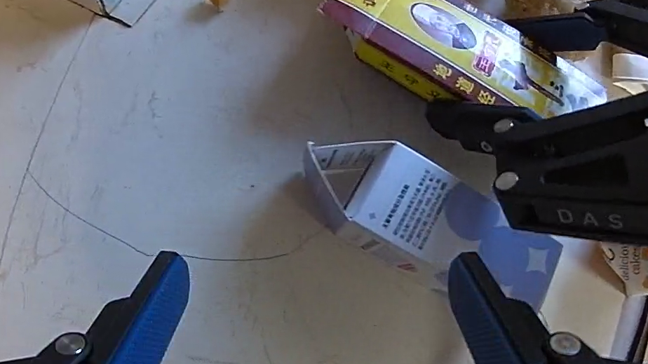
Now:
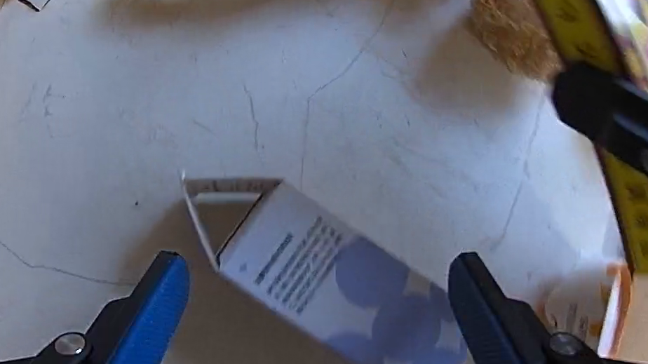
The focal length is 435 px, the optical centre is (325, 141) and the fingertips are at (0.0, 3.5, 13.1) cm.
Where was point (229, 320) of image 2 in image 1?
[348, 275]
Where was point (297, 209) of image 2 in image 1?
[409, 164]
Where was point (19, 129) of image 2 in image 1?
[126, 132]
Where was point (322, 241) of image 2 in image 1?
[431, 188]
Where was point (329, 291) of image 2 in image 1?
[442, 229]
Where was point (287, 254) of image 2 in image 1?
[406, 201]
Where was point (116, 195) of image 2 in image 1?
[230, 180]
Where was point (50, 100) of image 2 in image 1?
[156, 104]
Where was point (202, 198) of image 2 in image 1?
[325, 165]
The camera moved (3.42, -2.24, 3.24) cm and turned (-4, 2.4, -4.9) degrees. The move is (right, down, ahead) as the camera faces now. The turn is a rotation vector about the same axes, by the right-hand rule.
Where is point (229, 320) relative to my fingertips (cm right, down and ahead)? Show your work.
Same point in image 1: (348, 275)
Lens distortion: too large to triangulate
Estimated depth: about 16.0 cm
Right of the camera: about -3.9 cm
Down from the camera: about 7.1 cm
From the fingertips = (right, down, depth) - fingertips = (-3.9, 7.1, 16.0) - (0.0, 3.5, 13.1) = (-3.9, 3.6, 2.9) cm
If I closed now, would that point be between the fingertips? no
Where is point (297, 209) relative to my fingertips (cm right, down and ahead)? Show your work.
Same point in image 1: (409, 164)
Lens distortion: small
Without the rotation = (409, 164) rotated by (4, -2.4, 4.9) degrees = (389, 140)
Disparity in x = 389 - 297 = 92 px
Pixels from centre = 389 - 325 = 64 px
Depth = (focal length * move right - pixels from centre * move ahead) / disparity = (435 * 3.42 - 64 * 3.24) / 92 = (1487.7 - 207.36) / 92 = 1280.34 / 92 = 13.9 cm
Right of the camera = (x - centre x) * depth / focal length = (297 - 325) * 13.9 / 435 = -0.9 cm
Down from the camera = (y - centre y) * depth / focal length = (209 - 141) * 13.9 / 435 = 2.2 cm
From the fingertips = (right, down, depth) - fingertips = (-0.9, 2.2, 13.9) - (0.0, 3.5, 13.1) = (-0.9, -1.3, 0.8) cm
If I closed now, would that point be between the fingertips? maybe
